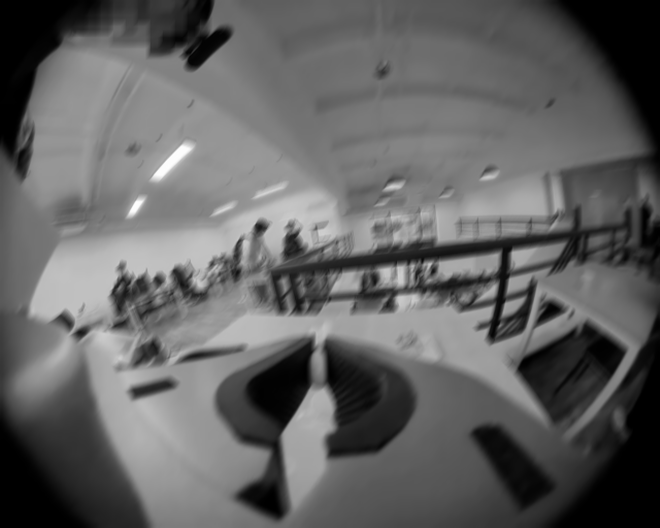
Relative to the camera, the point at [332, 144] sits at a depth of 11.5 feet.
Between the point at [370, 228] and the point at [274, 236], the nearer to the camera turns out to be the point at [274, 236].
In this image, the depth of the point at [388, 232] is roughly 19.9 feet.
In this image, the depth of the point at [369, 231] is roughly 20.4 feet.
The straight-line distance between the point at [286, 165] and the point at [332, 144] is 4.9 feet.
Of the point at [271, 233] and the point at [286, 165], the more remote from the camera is the point at [271, 233].
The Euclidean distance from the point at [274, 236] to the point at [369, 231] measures 12.4 feet.
